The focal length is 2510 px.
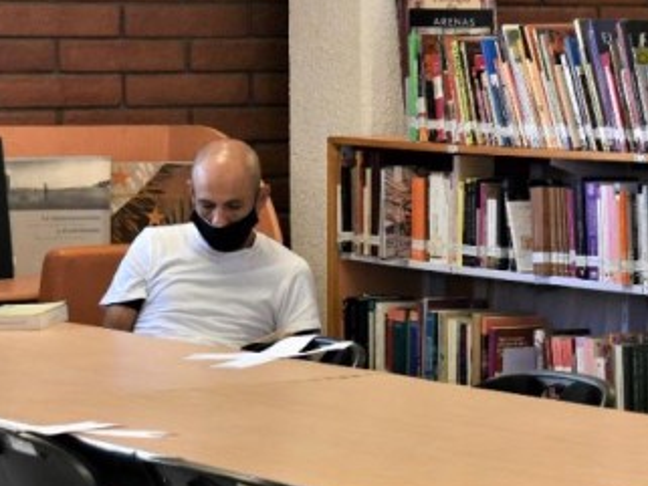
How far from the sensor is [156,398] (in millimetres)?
4841

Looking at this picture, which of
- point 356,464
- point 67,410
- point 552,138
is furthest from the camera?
point 552,138

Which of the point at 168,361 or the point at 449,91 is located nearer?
the point at 168,361

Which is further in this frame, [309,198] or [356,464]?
[309,198]

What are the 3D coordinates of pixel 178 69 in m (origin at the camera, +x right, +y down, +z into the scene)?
(-0.45, -0.54, 7.74)

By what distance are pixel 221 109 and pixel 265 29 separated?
295 mm

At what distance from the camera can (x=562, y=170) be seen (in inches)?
278

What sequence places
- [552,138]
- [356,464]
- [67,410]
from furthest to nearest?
[552,138] → [67,410] → [356,464]

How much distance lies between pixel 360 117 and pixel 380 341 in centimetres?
67

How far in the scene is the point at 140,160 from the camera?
7.60 meters

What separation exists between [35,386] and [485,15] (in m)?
2.77

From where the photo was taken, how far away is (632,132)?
6540mm

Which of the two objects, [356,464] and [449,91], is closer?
[356,464]

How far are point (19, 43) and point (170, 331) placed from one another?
1425 mm

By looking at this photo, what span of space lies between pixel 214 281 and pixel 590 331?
1.18 meters

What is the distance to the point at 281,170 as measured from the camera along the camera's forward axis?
7861 mm

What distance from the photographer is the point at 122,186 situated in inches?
294

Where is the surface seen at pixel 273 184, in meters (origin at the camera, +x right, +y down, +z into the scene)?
(-0.16, -0.18, 7.84)

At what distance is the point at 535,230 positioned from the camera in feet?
22.3

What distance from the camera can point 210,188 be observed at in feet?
21.1

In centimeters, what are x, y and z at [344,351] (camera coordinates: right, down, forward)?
(5, 25, 587)

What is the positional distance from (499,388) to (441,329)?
1541mm

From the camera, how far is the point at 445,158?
24.3 ft
